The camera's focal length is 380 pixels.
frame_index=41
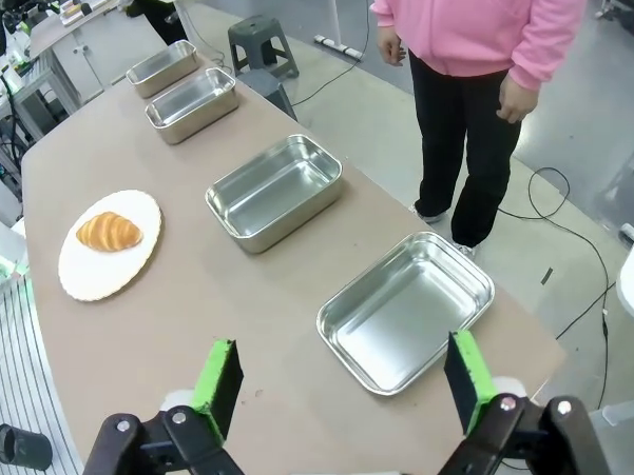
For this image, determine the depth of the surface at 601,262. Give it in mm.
Approximately 1302 millimeters
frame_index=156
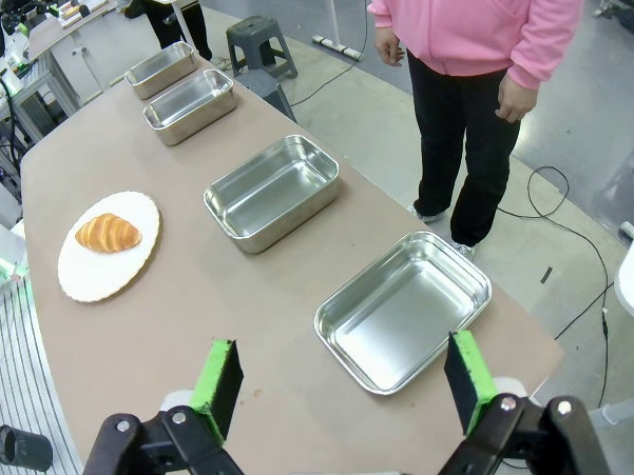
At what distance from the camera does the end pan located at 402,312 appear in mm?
Approximately 450 millimeters
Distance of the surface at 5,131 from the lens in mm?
Approximately 1788 millimeters
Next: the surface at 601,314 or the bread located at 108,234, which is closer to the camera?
The bread located at 108,234
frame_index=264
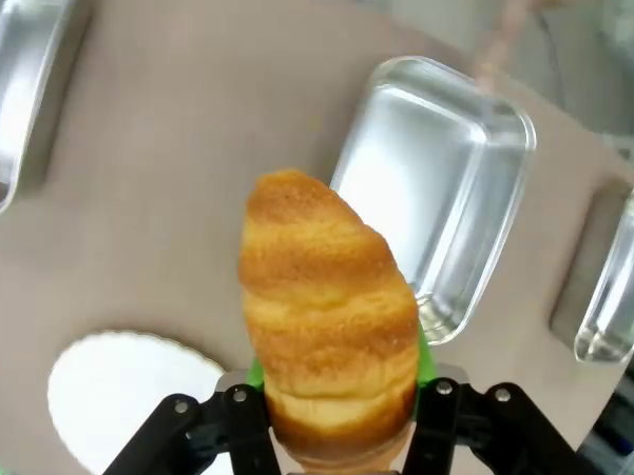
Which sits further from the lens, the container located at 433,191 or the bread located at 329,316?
The container
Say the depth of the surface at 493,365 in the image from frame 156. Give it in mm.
Approximately 393 millimeters
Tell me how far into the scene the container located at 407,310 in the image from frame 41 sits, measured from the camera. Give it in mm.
Approximately 450 millimeters
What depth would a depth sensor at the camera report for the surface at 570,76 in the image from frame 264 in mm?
Approximately 1161 millimeters
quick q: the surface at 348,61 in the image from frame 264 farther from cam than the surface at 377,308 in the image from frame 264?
Yes
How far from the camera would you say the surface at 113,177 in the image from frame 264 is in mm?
Approximately 263 millimeters
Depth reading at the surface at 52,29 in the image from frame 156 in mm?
Approximately 1821 millimeters
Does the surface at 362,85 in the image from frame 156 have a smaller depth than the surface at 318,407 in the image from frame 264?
No
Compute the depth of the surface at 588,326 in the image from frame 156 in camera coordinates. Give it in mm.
Approximately 1171 millimeters
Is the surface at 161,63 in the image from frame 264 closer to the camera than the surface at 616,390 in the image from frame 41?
Yes
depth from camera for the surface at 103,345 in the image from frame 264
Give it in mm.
Approximately 280 millimeters
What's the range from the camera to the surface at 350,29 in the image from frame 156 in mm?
Approximately 2644 millimeters
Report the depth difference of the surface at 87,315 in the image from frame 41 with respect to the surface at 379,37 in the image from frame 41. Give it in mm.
Approximately -408 millimeters
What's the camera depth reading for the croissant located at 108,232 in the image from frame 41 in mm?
Approximately 563 millimeters
